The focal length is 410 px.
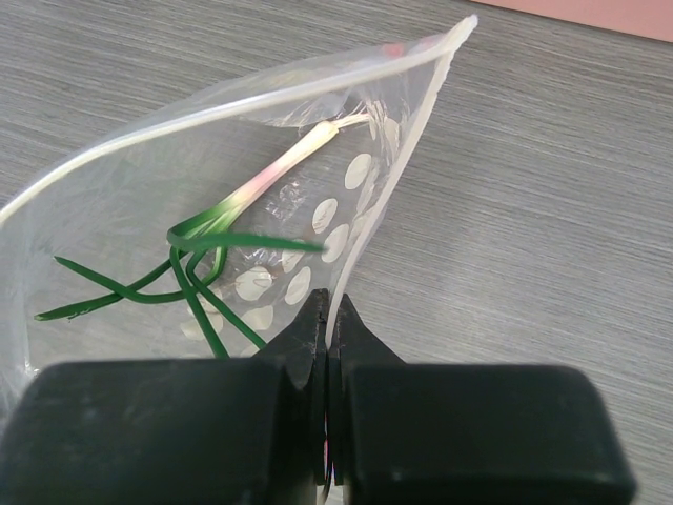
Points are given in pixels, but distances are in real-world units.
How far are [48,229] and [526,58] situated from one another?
420mm

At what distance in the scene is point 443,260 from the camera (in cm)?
32.6

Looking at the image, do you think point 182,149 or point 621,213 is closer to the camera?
point 621,213

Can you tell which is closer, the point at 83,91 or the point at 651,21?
the point at 651,21

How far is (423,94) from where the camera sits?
0.32m

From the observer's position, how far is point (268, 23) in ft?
1.07

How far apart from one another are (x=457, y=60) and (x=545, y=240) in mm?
155

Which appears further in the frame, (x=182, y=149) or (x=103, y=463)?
(x=182, y=149)

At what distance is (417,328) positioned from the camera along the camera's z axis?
0.33 metres

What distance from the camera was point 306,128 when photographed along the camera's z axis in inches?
13.32

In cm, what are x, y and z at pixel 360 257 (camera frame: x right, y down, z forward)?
(1.8, 0.4, 33.2)

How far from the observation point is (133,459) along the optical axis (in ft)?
0.10

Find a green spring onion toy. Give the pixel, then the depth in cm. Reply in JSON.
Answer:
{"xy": [199, 263], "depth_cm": 34.6}

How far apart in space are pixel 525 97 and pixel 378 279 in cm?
18.0

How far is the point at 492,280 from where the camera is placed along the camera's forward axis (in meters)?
0.32

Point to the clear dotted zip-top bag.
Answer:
(263, 209)

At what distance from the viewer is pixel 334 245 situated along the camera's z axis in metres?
0.34

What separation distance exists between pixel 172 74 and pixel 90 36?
3.07 inches

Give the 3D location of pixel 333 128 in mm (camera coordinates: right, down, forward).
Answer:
(-3, -100, 335)
